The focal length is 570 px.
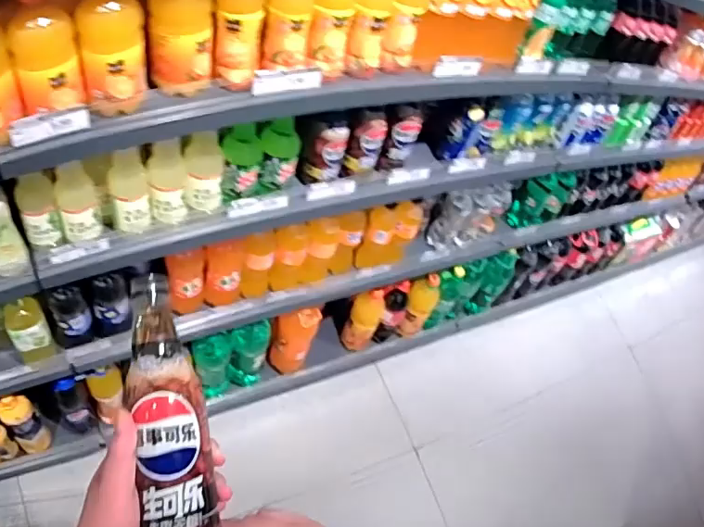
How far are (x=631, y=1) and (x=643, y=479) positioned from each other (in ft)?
5.60

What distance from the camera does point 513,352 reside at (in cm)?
187.3

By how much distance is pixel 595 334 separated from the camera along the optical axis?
6.763 ft

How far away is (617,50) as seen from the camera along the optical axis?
108.9 cm

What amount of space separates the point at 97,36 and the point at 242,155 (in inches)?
13.60

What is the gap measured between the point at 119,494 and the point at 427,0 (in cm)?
78.5

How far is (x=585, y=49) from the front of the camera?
1.06m

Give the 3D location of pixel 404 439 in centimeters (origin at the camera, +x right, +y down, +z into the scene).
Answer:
(17.7, 53.3, 171.6)

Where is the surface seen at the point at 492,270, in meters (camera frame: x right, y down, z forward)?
(0.432, 0.009, 1.717)

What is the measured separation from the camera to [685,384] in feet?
7.74

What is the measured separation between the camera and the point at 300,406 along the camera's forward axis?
1.74 meters

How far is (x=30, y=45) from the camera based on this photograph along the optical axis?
563 millimetres

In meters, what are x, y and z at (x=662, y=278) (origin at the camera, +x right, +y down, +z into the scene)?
(1.528, -0.006, 2.477)

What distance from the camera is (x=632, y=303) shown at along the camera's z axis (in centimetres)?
229.8

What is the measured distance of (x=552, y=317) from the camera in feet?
6.58
